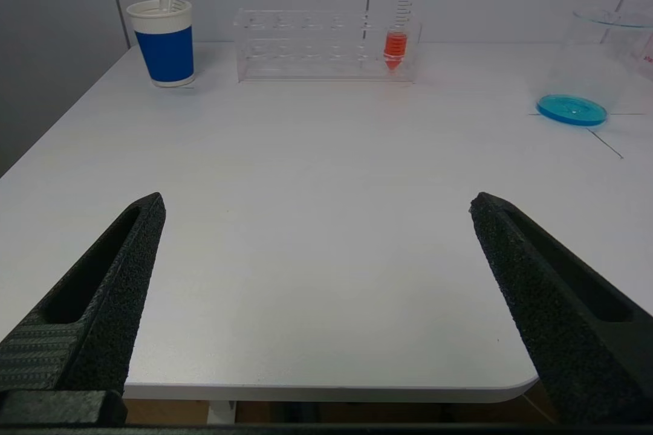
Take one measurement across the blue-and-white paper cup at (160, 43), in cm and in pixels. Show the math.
True size ≈ 6.6 cm
Edge pixels: (139, 44), (192, 42)
Size in pixels = √((192 - 139)² + (44 - 42)²) = 53 px
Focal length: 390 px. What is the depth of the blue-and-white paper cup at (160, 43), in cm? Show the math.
Depth = focal length × true size / size in pixels = 390 × 6.6 / 53 = 48.6 cm
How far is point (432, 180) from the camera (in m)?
0.355
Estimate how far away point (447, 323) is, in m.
0.240
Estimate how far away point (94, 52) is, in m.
0.715
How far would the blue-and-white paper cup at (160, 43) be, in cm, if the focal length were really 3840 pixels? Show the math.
Depth = focal length × true size / size in pixels = 3840 × 6.6 / 53 = 478.2 cm
